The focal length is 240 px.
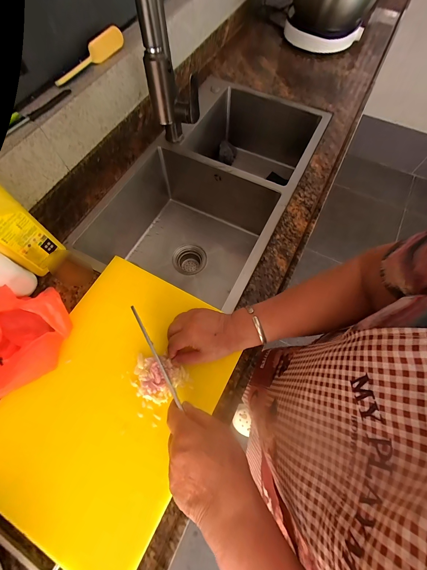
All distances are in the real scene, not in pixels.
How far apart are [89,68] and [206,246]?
1.673 feet

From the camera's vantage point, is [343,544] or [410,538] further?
[343,544]

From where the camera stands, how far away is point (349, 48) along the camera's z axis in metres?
0.860

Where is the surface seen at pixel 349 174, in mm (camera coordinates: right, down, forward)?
(939, -765, 1651)

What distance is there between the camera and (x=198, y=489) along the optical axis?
25.3cm

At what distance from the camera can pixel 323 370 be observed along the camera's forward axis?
26.4 centimetres

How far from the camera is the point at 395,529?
0.451ft

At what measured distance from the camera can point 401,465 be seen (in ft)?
0.543

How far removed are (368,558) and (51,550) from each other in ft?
1.503

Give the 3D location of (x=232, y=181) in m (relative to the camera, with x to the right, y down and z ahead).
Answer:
(0.054, -0.294, 0.683)

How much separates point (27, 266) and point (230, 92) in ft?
2.631

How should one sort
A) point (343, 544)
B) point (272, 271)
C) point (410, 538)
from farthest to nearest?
point (272, 271)
point (343, 544)
point (410, 538)

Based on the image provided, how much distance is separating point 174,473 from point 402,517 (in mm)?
218

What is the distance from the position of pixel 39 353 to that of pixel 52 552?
11.45 inches

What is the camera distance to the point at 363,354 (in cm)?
21.4

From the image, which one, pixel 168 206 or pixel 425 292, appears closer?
pixel 425 292

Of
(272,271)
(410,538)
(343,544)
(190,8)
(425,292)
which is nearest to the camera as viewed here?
(410,538)

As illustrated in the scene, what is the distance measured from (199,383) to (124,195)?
0.612 meters

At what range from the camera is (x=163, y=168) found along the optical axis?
754 mm

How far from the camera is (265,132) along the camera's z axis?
94.3 cm

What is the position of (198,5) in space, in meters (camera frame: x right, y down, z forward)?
(-0.043, -0.788, 0.675)

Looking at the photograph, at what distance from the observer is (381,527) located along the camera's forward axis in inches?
5.80

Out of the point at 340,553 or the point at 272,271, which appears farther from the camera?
the point at 272,271
